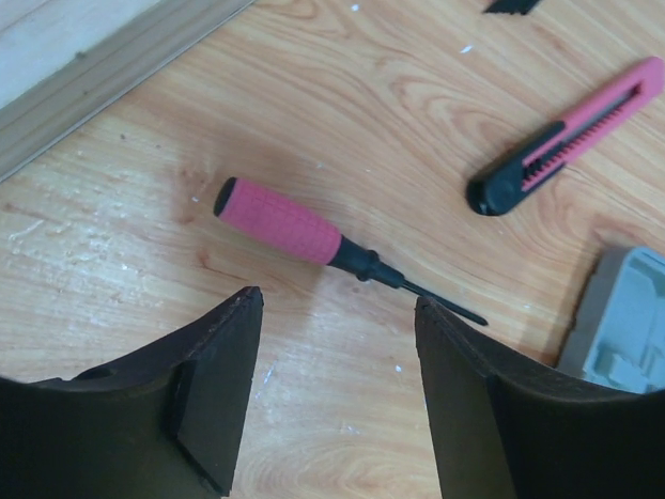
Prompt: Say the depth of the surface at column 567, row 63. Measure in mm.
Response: about 241mm

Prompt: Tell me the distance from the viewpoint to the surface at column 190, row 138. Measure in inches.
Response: about 7.2in

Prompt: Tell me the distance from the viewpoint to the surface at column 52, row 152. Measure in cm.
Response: about 16.8cm

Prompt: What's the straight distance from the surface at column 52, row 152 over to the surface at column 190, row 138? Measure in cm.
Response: about 5.4cm

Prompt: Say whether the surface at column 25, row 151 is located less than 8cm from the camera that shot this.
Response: no

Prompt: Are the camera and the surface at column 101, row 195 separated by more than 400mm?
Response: no

